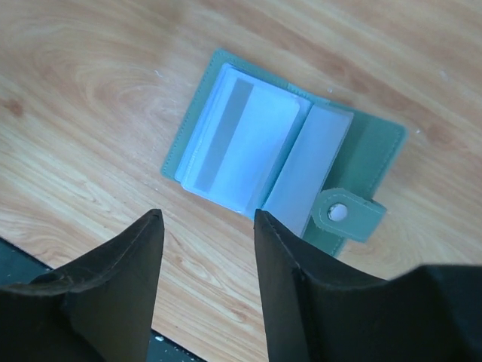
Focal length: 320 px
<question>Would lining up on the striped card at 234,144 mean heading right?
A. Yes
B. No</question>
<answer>A.</answer>
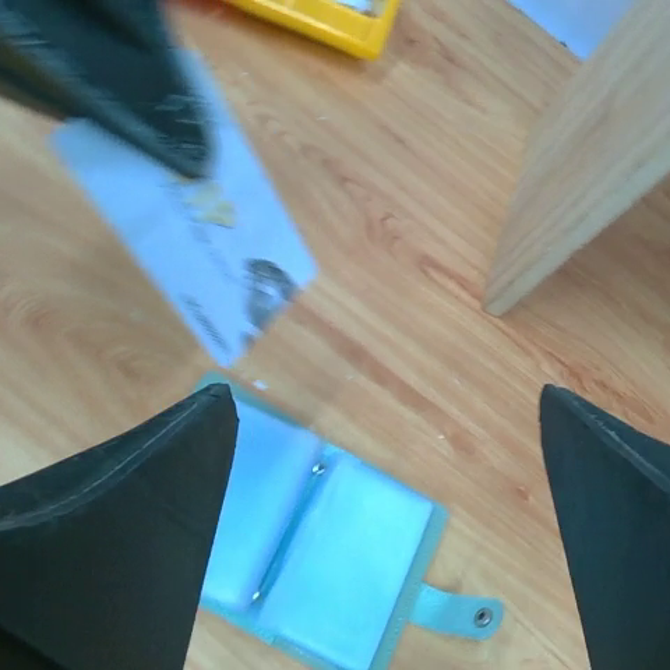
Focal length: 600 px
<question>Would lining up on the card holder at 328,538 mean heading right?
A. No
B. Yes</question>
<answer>A.</answer>
